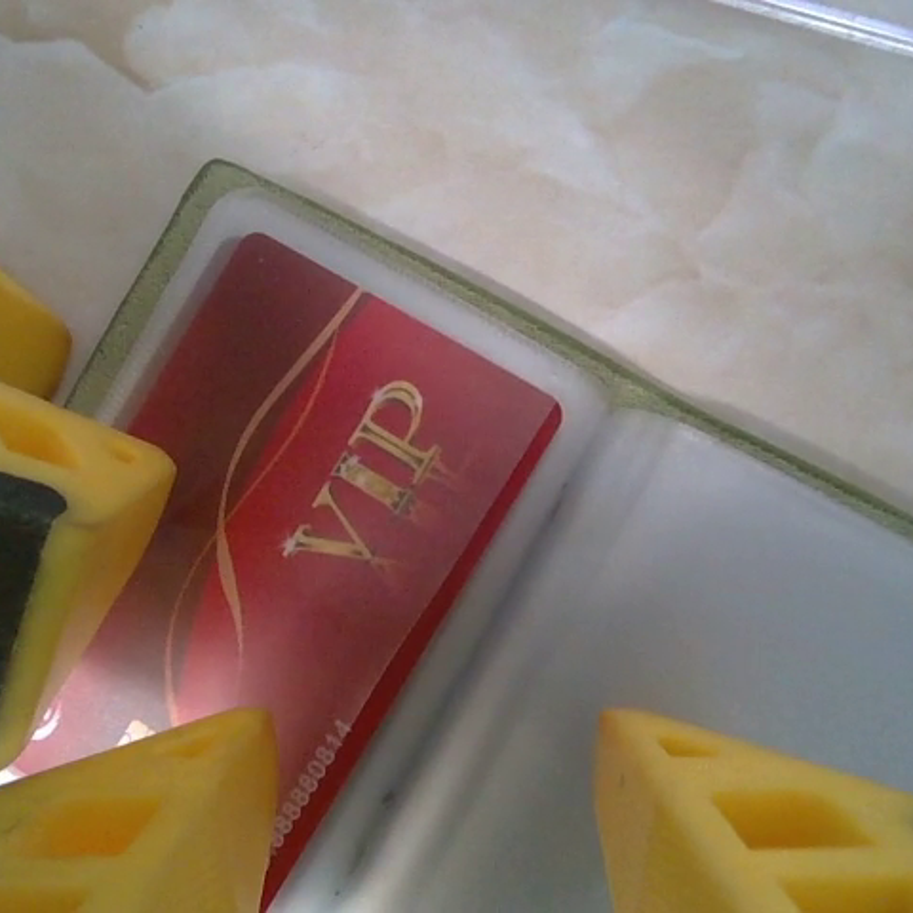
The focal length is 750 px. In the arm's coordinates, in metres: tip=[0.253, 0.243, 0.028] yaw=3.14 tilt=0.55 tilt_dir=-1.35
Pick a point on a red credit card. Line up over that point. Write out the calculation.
Red credit card: pixel (352, 451)
Where the gripper would land: (448, 722)
Error right in the image ≈ -0.013 m
Error up in the image ≈ 0.038 m
Image right, in the arm's axes = (cos(yaw), sin(yaw)) = (cos(3.14), sin(3.14)) = (-1.000, 0.002)
Image up, in the arm's axes = (-sin(yaw), cos(yaw)) = (-0.002, -1.000)
Move = error right × image right + error up × image up = -0.013 × (-1.000, 0.002) + 0.038 × (-0.002, -1.000) = (0.013, -0.038) m
Target = tip + move = (0.253, 0.243) + (0.013, -0.038) = (0.266, 0.205) m
Distance to move = √(0.013² + (-0.038)²) = 0.040 m
Lined up to begin with (within 0.02 m)? 0.040 ≥ 0.02, so no
